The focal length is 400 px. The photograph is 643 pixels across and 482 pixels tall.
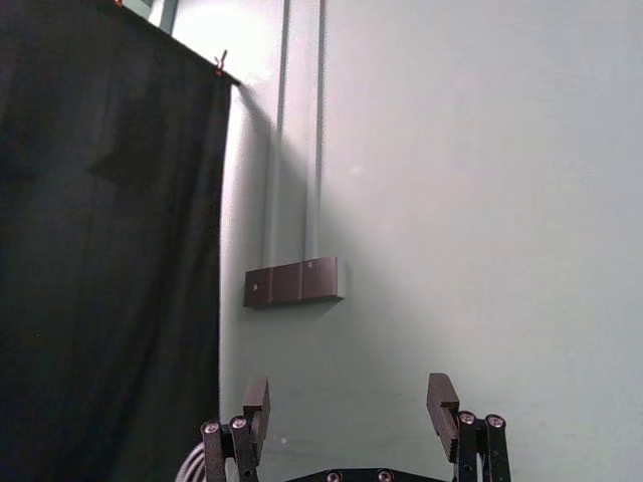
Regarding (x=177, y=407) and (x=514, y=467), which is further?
(x=177, y=407)

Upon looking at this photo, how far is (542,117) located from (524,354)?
419mm

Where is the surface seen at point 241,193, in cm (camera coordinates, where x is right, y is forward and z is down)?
(-21.9, 109.6, -13.5)

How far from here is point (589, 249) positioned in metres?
0.62

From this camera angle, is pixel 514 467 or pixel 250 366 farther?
pixel 250 366

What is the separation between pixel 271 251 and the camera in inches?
39.51

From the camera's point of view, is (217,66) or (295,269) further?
(217,66)

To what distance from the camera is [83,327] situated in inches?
31.18

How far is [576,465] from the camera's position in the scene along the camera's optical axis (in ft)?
1.85

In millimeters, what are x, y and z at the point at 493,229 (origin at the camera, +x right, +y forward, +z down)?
(311, 708, -23)

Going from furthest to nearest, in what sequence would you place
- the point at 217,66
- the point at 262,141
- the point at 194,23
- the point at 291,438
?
1. the point at 194,23
2. the point at 217,66
3. the point at 262,141
4. the point at 291,438

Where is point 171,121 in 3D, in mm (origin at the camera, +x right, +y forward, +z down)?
(-398, 1050, -323)

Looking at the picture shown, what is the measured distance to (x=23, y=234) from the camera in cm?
75.1

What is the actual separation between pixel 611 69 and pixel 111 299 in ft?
3.42

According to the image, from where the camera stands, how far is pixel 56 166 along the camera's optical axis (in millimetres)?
821

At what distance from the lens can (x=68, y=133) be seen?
851mm

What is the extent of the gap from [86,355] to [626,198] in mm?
1004

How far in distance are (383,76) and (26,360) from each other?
3.078 ft

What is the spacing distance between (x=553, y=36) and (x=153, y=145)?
90.7cm

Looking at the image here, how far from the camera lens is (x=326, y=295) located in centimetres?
83.5

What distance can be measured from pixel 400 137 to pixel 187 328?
0.66m

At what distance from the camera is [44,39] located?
2.795 feet

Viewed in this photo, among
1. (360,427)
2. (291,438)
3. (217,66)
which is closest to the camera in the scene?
(360,427)
